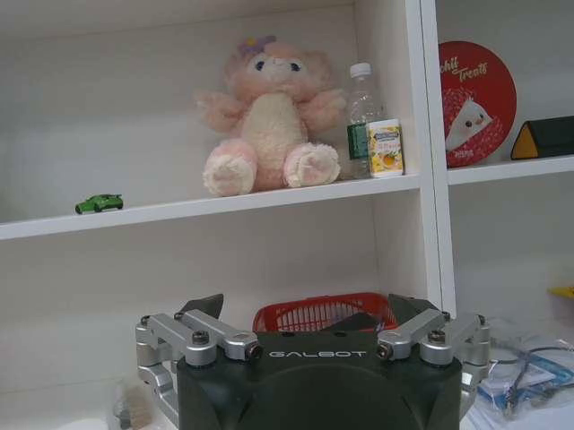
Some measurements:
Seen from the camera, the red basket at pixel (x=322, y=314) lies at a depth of 70.9 cm.
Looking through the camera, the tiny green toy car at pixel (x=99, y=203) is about 49.5 cm away.
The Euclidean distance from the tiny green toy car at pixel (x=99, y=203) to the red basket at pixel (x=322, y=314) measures 45.2 cm.
